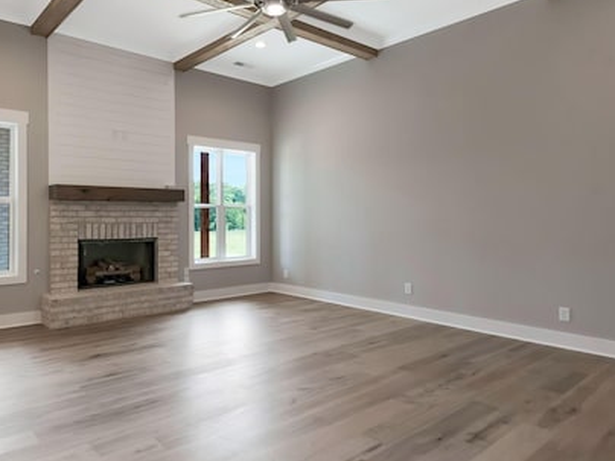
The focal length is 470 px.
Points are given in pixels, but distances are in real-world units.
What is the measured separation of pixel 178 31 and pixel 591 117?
4355 mm

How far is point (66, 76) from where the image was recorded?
521cm

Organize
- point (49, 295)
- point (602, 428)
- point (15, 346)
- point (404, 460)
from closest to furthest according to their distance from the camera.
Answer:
point (404, 460) < point (602, 428) < point (15, 346) < point (49, 295)

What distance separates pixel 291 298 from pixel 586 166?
13.0 ft

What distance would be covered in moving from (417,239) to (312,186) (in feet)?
6.17

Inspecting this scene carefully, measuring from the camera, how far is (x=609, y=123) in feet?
14.0

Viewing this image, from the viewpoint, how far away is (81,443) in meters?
2.44

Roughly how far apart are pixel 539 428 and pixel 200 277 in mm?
4778

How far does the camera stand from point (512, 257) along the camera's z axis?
16.0 ft

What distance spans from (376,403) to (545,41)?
3.72m

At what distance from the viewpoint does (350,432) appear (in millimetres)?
2689

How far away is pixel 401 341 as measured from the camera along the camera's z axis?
4.65 metres

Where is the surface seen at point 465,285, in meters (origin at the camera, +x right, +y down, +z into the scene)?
(1.68, 0.58, 5.23)

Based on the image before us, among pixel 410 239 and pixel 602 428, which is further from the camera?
pixel 410 239

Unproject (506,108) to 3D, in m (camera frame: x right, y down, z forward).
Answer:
(1.98, -1.24, 4.87)

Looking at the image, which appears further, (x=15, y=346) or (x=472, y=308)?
(x=472, y=308)

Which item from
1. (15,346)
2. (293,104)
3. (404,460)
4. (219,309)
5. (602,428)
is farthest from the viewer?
(293,104)

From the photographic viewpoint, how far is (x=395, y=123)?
5.84m

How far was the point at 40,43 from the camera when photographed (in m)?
4.99

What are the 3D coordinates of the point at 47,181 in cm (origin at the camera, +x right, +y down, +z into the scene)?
(-300, -56, 513)

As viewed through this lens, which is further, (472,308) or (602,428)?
(472,308)

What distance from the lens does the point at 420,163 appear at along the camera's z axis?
560 cm

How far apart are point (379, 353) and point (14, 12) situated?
5.11 metres
